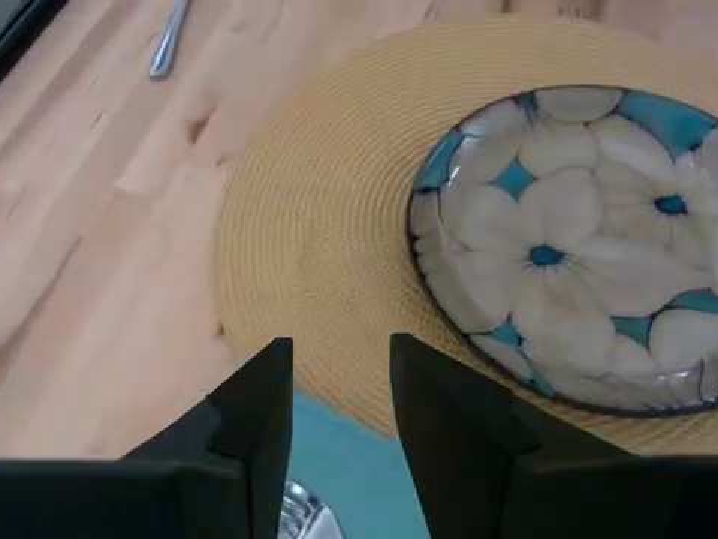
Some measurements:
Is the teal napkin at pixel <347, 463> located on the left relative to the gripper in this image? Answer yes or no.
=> no
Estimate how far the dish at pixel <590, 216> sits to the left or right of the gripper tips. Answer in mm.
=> My estimate is 169 mm to the right.
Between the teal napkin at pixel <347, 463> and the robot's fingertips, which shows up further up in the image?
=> In the image, the robot's fingertips appear further up.
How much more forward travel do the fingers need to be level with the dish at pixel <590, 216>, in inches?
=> Around 7.7 in to go.
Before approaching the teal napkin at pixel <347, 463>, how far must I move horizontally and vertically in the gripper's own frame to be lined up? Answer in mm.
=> It's 16 mm to the right and 124 mm down in the gripper's frame.
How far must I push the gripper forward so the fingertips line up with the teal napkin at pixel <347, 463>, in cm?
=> 10.8 cm forward.
